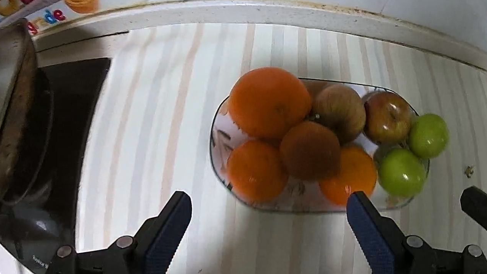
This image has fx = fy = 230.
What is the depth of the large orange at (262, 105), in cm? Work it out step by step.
True span ≈ 7.4 cm
Edge pixels: (238, 126), (296, 77)
Span in the image = √((296 − 238)² + (126 − 77)²) = 76 px
Depth = focal length × true span ÷ span in the image = 230 × 7.4 ÷ 76 = 22.4 cm
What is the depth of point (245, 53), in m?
0.32
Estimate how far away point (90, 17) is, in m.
0.30
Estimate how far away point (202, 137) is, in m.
0.28
